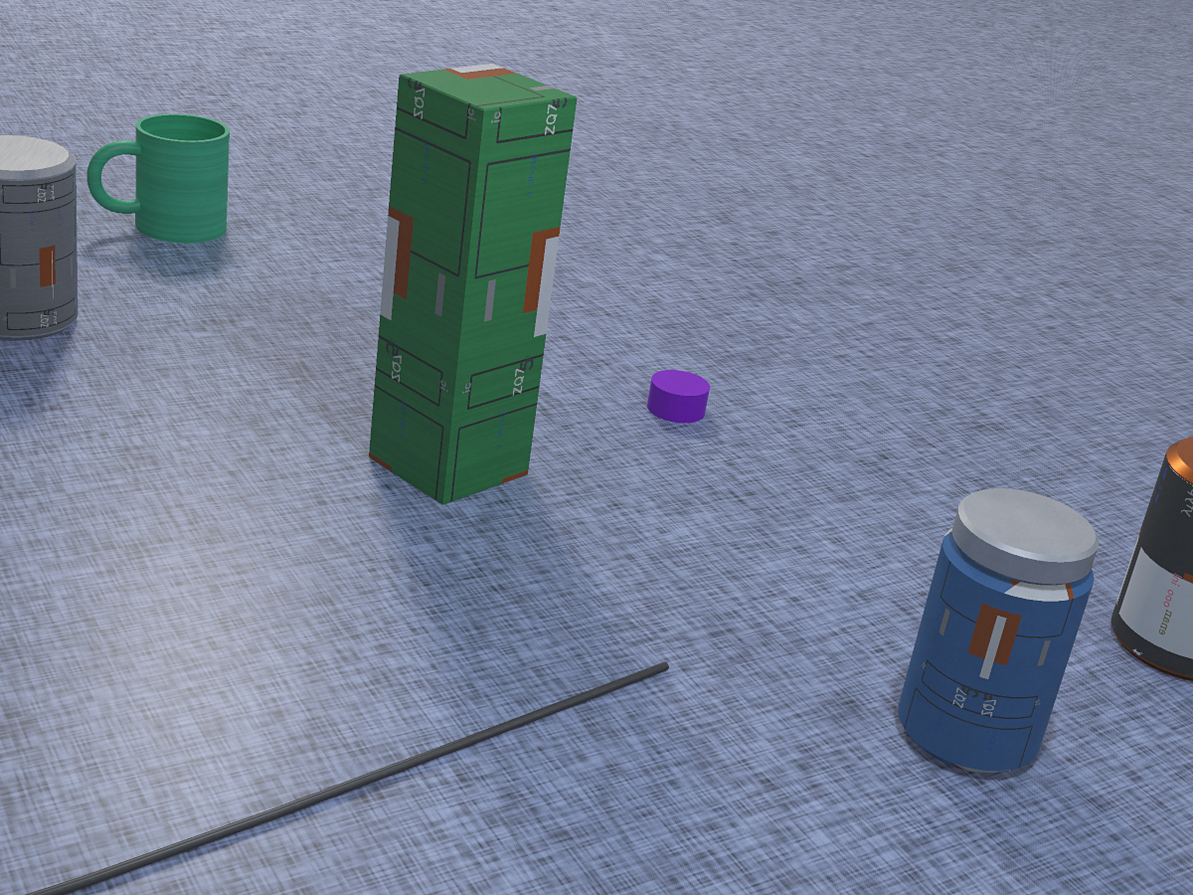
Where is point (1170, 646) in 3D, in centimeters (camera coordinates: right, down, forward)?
(29.4, 10.2, 82.8)

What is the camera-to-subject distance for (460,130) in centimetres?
80.6

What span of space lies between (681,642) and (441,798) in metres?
0.17

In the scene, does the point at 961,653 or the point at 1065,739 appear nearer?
the point at 961,653

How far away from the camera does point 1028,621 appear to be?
0.70 metres

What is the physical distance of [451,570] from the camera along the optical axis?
835 mm

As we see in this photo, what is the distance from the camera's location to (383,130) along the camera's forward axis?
58.56 inches

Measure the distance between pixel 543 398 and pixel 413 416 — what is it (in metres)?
0.16

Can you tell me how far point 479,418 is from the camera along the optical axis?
88.4 cm

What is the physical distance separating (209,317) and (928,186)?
0.78m

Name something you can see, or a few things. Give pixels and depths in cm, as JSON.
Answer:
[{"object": "cap", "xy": [678, 396], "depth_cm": 101.7}, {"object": "jar", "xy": [997, 629], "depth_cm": 70.2}]

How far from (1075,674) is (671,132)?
909 millimetres

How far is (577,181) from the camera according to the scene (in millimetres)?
1432

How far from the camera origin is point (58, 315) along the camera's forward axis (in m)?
1.01

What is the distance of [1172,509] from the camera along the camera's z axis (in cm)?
81.1

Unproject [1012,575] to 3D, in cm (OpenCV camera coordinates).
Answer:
(17.8, 5.5, 69.2)

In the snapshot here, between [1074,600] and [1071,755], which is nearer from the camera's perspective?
[1074,600]
